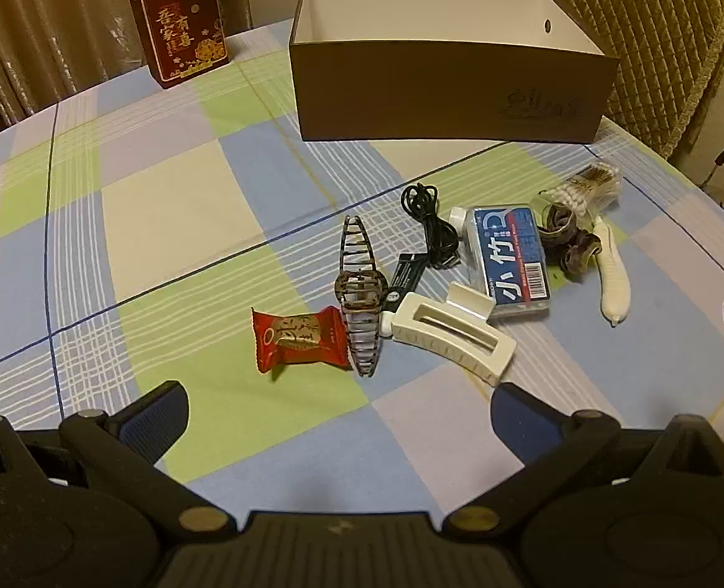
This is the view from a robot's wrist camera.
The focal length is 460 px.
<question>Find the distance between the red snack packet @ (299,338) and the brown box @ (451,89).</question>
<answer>Approx. 29.3 cm</answer>
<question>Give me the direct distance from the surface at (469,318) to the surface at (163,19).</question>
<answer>Approx. 51.3 cm</answer>
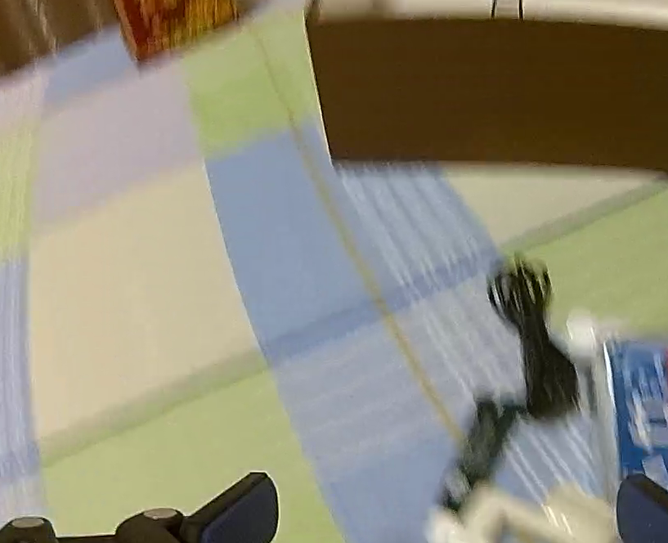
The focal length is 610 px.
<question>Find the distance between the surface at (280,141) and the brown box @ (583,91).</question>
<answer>Approx. 21.0 cm</answer>
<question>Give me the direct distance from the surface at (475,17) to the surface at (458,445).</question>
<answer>Approx. 21.5 cm</answer>
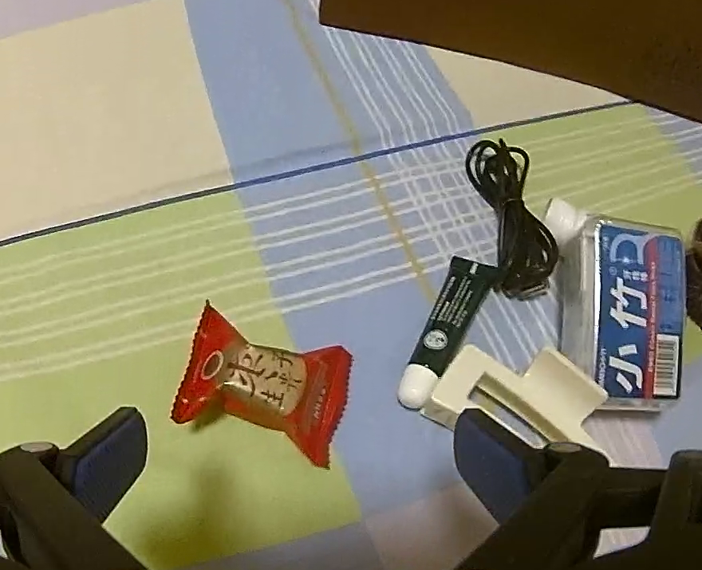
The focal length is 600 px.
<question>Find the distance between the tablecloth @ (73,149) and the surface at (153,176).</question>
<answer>Approx. 5.2 cm</answer>
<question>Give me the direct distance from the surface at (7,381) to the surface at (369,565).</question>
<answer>Approx. 17.5 cm</answer>
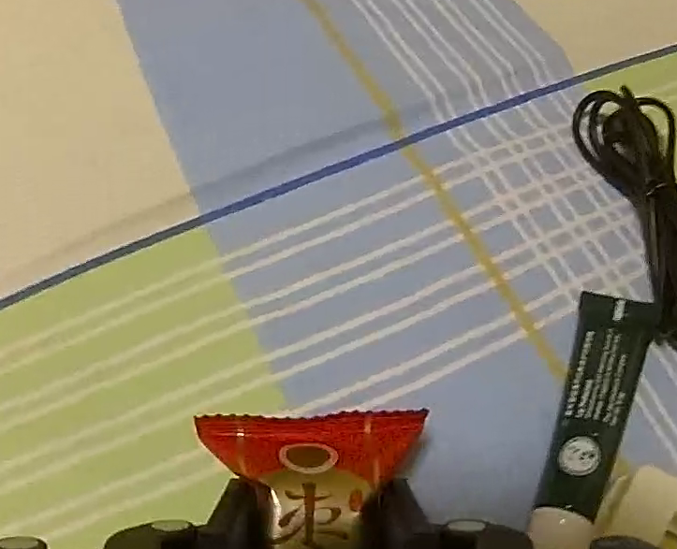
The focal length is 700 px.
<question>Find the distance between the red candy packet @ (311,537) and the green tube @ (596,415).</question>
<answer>Approx. 8.1 cm</answer>
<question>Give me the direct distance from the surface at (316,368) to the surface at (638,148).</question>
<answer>Approx. 12.2 cm</answer>
